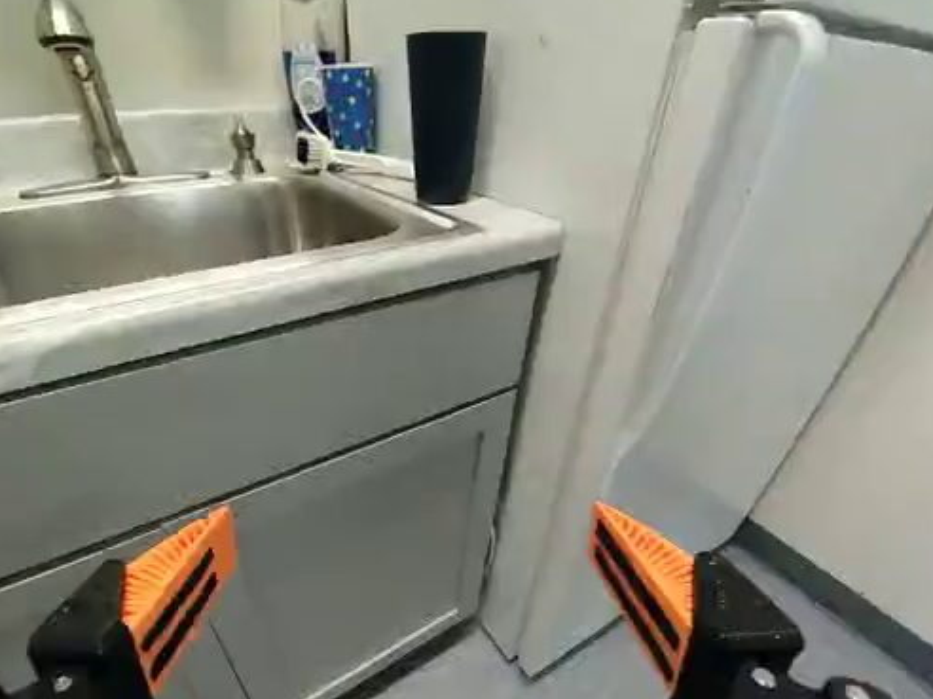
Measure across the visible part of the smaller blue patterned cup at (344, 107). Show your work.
Actual size ≈ 7.5 cm
Endpoints: (327, 107), (374, 107)
Apparent size = 374 - 327 = 47 px
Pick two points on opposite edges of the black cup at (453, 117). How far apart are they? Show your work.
Actual size ≈ 7.4 cm
Endpoints: (412, 117), (478, 117)
Apparent size = 478 - 412 = 66 px
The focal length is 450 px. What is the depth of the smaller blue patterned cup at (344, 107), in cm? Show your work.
Distance = focal length · actual size / apparent size = 450 · 7.5 / 47 = 71.8 cm
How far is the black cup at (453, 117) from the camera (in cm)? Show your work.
Distance = focal length · actual size / apparent size = 450 · 7.4 / 66 = 50.5 cm
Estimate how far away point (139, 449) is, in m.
0.379
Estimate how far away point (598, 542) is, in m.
0.173
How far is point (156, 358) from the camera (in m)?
0.348
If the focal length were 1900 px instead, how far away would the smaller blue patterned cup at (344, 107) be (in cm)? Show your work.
Distance = focal length · actual size / apparent size = 1900 · 7.5 / 47 = 303.2 cm
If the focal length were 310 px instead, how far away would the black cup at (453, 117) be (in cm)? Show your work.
Distance = focal length · actual size / apparent size = 310 · 7.4 / 66 = 34.8 cm
